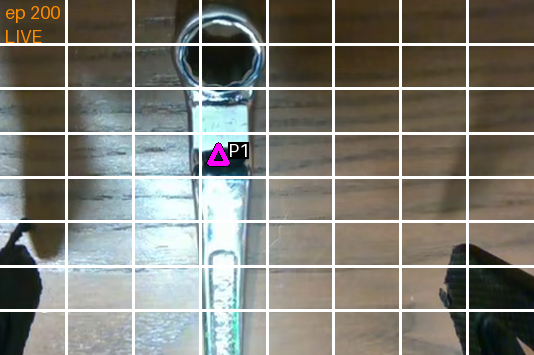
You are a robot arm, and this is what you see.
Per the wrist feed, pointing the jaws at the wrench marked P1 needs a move up.
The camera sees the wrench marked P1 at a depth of 3 in.
